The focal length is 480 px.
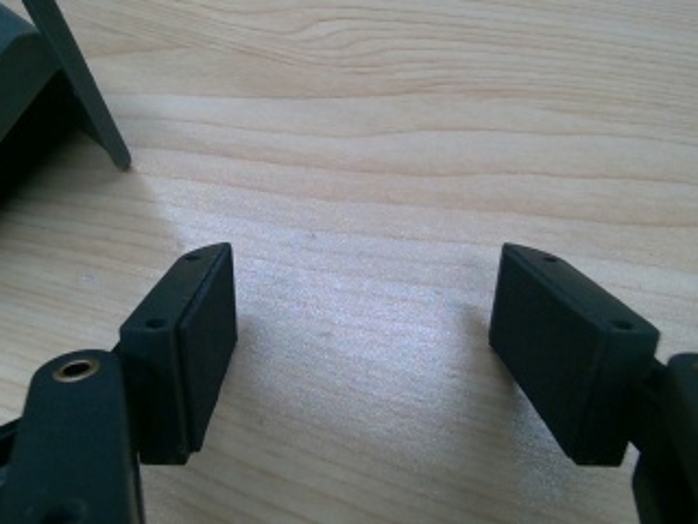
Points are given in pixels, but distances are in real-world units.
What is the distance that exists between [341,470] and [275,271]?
4.6 centimetres

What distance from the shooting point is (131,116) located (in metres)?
0.136

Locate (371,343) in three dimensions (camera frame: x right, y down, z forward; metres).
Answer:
(0.005, 0.018, 0.106)

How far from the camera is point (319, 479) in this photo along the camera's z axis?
9.2 centimetres

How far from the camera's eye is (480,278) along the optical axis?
114 mm

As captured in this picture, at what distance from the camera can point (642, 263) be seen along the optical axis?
11.9cm

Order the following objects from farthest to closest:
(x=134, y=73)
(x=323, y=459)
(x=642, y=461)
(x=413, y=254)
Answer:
(x=134, y=73) > (x=413, y=254) > (x=323, y=459) > (x=642, y=461)

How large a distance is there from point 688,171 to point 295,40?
122mm

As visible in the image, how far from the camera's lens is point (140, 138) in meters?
0.132

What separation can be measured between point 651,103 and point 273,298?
12.7 centimetres

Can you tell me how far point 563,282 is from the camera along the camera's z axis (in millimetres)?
78

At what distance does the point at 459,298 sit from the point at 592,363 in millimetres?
46

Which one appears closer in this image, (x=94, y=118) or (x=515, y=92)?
(x=94, y=118)

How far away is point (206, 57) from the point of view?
5.88 inches

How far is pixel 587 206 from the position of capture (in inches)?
4.97

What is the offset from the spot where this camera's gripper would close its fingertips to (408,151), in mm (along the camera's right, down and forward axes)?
(13, -37, 20)

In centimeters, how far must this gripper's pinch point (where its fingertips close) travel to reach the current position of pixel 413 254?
1.5

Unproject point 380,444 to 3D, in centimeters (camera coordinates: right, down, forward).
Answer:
(0.6, 3.7, 9.6)

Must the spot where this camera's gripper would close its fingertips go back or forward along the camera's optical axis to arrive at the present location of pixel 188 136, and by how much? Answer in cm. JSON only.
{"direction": "forward", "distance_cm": 2.0}

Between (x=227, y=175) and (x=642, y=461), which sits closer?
(x=642, y=461)

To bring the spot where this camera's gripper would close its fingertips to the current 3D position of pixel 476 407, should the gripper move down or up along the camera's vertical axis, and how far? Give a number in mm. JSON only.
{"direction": "down", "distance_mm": 24}

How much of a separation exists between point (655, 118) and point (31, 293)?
0.176 m

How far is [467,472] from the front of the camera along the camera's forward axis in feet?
0.308

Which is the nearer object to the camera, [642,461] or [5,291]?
[642,461]

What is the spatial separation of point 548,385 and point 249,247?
0.072 meters

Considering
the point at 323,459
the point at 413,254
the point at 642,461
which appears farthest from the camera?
the point at 413,254

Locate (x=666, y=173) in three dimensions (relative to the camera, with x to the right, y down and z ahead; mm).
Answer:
(86, -24, 133)
